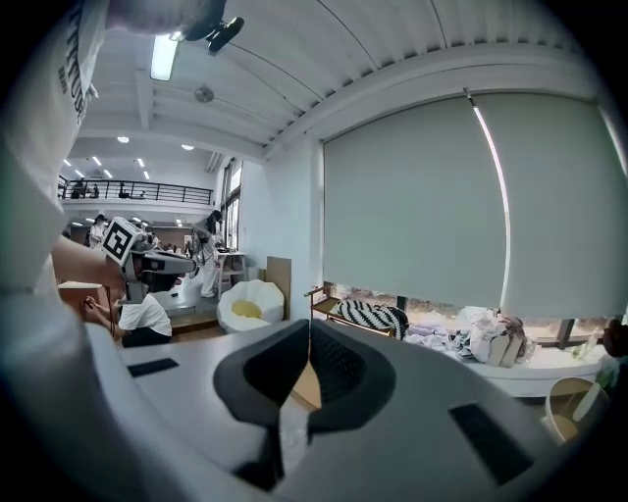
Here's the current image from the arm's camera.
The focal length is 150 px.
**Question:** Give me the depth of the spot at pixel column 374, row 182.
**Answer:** 1.307 metres or so.

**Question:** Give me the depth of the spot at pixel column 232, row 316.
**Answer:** 1.598 metres or so.

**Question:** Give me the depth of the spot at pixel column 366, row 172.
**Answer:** 1.352 metres or so.

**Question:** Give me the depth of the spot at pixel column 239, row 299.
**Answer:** 1.896 metres or so.

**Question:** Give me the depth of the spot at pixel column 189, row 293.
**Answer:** 2.175 metres or so.

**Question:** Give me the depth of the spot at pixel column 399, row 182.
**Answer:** 1.135 metres or so.

